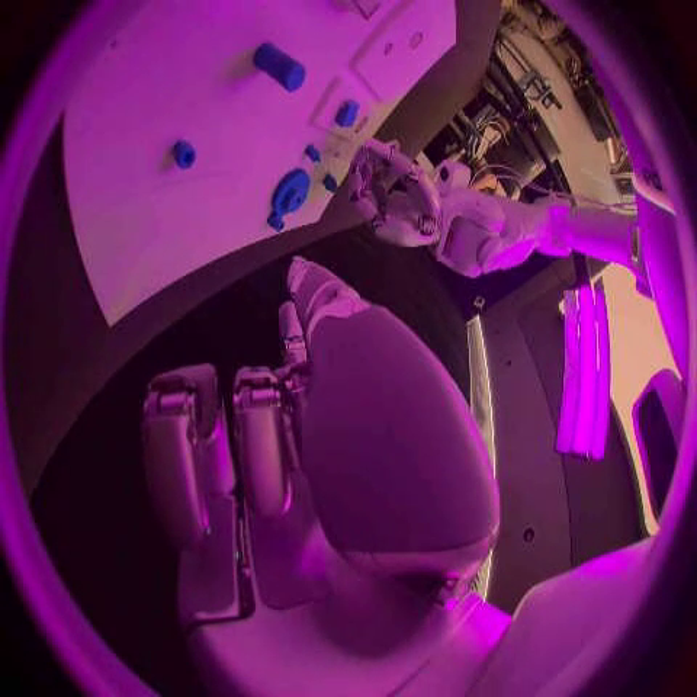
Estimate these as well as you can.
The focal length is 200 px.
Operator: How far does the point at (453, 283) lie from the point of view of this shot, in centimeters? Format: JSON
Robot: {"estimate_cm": 232.1}
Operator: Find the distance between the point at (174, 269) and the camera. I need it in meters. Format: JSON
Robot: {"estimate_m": 0.157}
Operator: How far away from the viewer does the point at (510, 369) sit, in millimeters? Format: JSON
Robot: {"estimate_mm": 1578}
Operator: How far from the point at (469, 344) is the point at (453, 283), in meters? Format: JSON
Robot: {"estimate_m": 0.684}
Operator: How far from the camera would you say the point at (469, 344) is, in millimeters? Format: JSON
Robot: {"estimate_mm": 2225}
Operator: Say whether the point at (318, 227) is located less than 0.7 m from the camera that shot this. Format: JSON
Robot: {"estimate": true}
